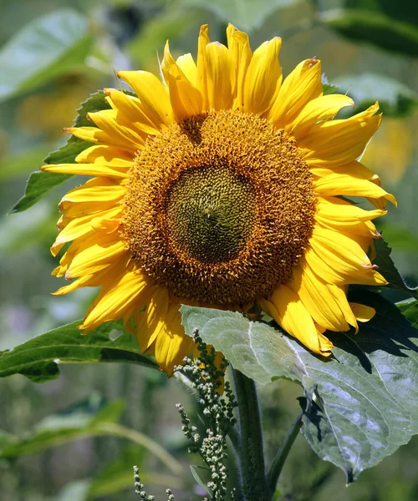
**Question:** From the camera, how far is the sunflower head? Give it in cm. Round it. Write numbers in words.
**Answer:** sixty-five centimetres

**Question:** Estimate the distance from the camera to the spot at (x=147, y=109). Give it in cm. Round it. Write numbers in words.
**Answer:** sixty-five centimetres

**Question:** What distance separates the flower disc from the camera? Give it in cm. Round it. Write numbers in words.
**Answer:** sixty-five centimetres

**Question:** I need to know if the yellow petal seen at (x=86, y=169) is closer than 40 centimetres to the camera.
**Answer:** nope

